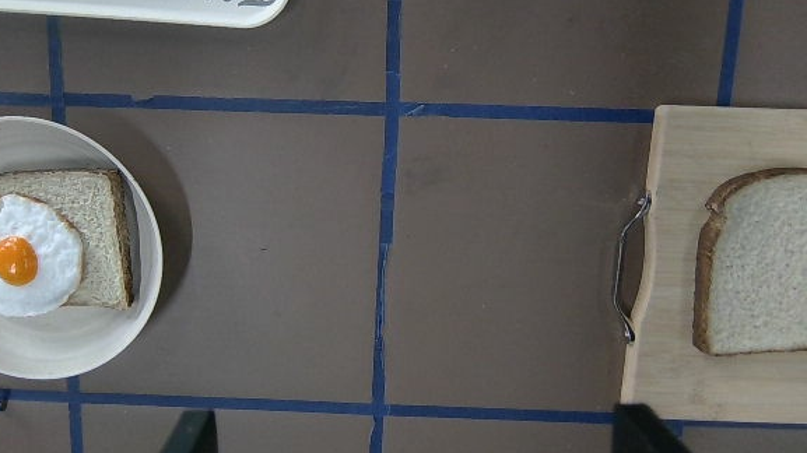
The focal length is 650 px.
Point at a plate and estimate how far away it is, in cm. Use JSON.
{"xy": [66, 341], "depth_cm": 50.1}
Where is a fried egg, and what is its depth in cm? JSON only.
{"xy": [21, 250], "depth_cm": 46.5}
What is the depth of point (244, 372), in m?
0.512
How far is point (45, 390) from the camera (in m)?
0.521
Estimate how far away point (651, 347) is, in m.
0.486
